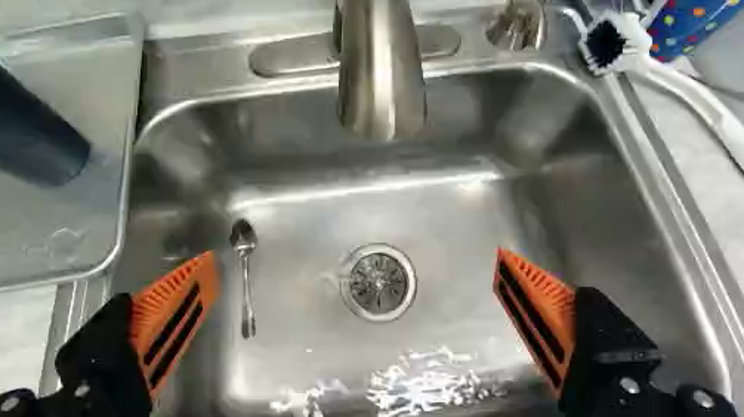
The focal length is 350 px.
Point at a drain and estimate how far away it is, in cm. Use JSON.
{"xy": [379, 281], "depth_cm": 53.7}
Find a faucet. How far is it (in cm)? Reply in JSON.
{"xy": [383, 107], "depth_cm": 18.4}
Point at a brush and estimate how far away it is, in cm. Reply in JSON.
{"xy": [616, 43], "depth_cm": 39.6}
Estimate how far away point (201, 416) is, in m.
0.438
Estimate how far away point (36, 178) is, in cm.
34.6
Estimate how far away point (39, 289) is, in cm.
33.0
